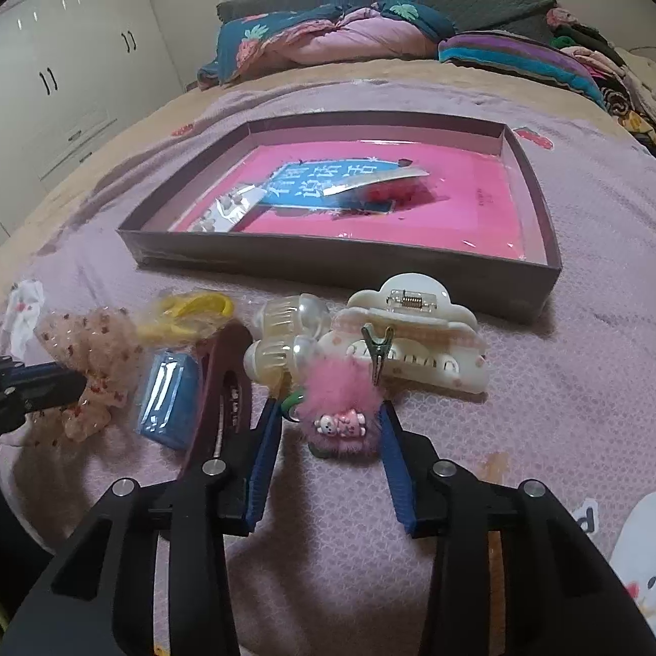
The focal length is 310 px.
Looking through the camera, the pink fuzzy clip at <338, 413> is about 10.9cm away.
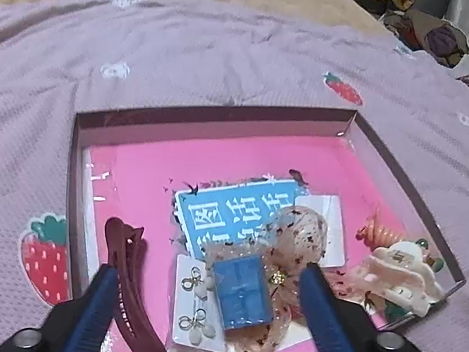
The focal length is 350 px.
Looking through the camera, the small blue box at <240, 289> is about 19.8cm away.
